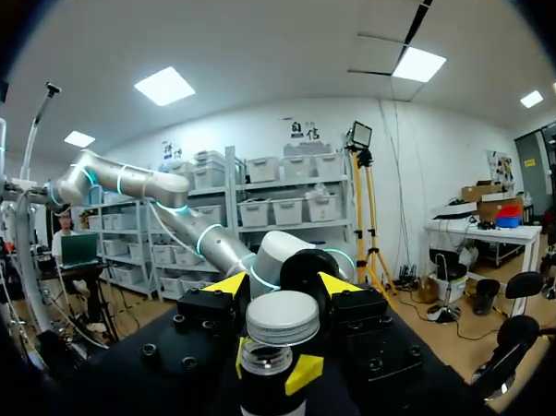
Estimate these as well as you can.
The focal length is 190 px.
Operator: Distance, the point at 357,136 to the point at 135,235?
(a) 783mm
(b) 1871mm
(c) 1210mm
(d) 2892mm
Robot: (d) 2892mm
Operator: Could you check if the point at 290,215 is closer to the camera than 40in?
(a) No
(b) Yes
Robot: (a) No
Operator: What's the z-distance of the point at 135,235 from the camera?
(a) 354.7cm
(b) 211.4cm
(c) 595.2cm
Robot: (b) 211.4cm
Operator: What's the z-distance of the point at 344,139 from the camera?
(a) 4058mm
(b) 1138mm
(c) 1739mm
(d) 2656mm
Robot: (c) 1739mm
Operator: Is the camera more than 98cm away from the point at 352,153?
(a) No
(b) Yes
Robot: (b) Yes
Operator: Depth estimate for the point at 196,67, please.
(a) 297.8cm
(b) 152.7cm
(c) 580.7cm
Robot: (b) 152.7cm
